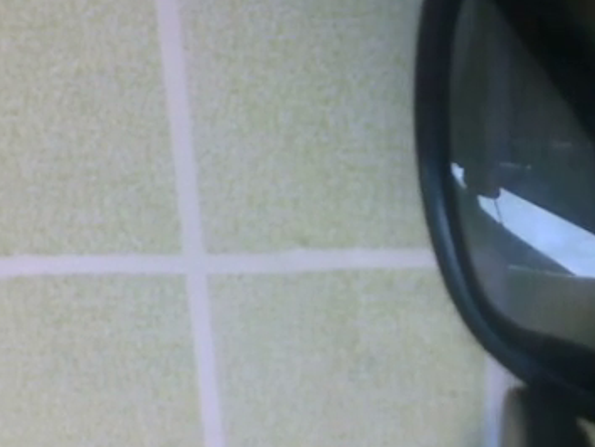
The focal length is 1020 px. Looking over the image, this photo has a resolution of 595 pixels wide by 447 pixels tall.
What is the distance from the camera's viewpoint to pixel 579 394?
126 mm

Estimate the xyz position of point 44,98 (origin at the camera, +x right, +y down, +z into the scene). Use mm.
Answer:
(-32, -16, 131)

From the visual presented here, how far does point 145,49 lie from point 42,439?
0.059 m

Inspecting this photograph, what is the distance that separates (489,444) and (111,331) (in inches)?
2.18

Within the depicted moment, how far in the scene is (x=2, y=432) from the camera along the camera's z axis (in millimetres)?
148

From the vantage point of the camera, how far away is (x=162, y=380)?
0.469 feet

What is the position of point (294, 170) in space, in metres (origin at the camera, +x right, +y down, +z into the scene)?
(0.000, -0.007, 0.131)

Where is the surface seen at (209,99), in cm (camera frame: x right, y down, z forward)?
(-1.1, -1.5, 13.0)

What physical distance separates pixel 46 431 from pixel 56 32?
0.187 ft

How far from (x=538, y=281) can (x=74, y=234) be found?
0.200 ft

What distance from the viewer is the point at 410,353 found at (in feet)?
0.454

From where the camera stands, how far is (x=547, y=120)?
12.0 centimetres

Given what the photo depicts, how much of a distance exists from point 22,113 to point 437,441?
0.234 feet

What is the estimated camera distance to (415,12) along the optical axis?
0.407ft

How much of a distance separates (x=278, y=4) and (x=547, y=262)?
0.046 metres

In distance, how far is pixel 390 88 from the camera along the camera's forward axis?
0.417 ft

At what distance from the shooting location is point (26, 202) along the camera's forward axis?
0.136 meters

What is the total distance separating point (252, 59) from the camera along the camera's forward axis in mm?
127
